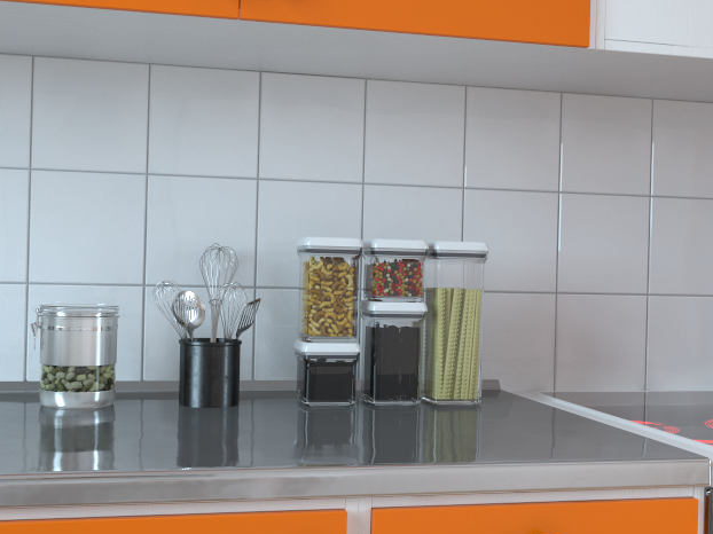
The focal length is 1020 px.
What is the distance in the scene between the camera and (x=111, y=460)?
110 cm

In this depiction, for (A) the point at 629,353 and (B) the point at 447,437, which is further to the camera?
(A) the point at 629,353

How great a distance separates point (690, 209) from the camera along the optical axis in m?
1.95

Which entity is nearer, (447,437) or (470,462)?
(470,462)

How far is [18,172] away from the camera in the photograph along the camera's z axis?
1.65 m

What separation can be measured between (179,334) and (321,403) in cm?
24

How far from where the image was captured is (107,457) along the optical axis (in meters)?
1.11

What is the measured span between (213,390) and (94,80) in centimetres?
56

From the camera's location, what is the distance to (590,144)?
74.6 inches

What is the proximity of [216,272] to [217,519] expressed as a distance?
0.72 meters

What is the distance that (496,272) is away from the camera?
1.85 metres

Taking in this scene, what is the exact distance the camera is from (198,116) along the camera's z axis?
5.65ft

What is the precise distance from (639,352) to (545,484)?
0.84 meters

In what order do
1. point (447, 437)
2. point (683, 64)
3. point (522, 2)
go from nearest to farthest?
point (447, 437) → point (522, 2) → point (683, 64)

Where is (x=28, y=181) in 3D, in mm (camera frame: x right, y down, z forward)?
(-535, -139, 1655)

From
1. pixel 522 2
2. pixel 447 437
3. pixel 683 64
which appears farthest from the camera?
pixel 683 64

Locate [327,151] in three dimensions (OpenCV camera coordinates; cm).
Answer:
(-5, -20, 177)

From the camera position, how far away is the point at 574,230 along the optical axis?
1.89 meters

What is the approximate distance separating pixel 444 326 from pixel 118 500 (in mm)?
701

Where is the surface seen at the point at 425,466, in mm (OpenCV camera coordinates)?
(77, 220, 1119)

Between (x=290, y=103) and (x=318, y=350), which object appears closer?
(x=318, y=350)

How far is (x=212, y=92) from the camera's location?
1.73 meters

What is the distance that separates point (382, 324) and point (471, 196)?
375mm
